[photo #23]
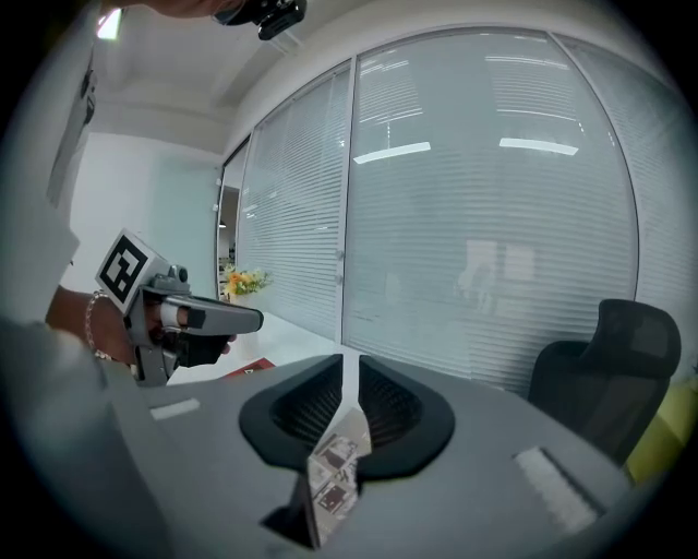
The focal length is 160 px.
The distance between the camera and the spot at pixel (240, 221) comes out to 118cm.
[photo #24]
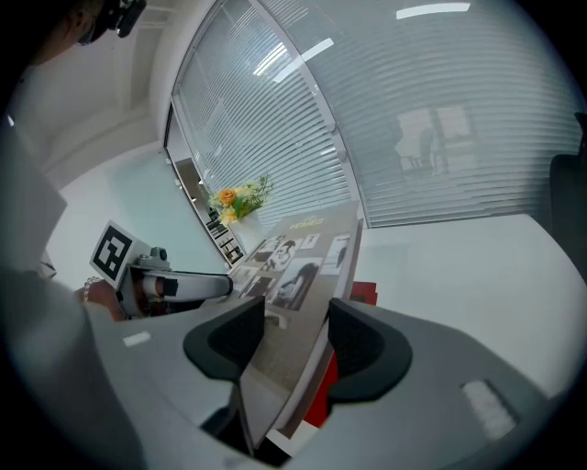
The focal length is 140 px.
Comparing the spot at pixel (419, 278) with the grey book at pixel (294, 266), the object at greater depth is the spot at pixel (419, 278).
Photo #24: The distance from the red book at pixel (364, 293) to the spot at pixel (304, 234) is 19cm.
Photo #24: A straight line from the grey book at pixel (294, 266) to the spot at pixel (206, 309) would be 8cm long.
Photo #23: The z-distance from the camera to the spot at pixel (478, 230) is 39cm.
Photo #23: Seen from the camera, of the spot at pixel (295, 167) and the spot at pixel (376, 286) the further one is the spot at pixel (295, 167).
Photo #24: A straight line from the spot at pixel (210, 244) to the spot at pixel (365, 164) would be 213cm long.
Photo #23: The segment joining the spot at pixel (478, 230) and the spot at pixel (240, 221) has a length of 155cm.
